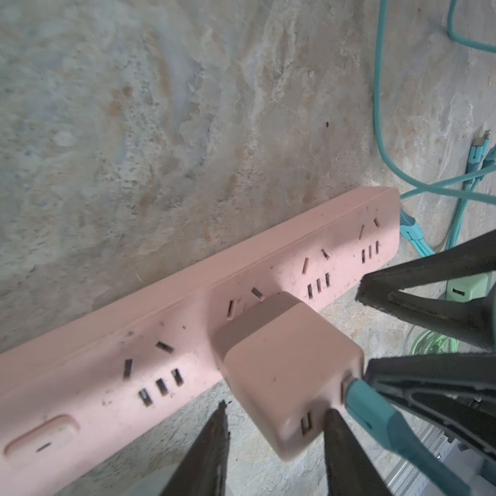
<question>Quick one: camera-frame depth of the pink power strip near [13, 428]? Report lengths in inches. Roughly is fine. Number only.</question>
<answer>3</answer>
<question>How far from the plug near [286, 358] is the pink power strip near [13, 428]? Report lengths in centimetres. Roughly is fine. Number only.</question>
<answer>8</answer>
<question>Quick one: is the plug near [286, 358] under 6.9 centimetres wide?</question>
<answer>yep</answer>
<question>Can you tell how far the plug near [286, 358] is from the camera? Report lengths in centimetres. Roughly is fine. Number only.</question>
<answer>9</answer>
